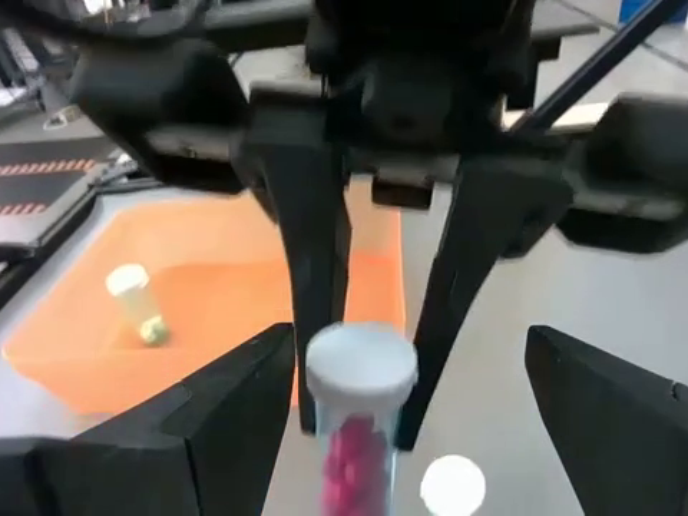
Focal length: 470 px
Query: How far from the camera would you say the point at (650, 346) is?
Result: about 0.305 meters
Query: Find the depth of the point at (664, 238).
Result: about 0.144 meters
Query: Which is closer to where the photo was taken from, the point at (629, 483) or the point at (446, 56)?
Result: the point at (629, 483)
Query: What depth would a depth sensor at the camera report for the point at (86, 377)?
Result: about 0.295 meters
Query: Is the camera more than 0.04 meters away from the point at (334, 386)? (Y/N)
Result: Y
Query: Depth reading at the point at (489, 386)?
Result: about 0.299 meters
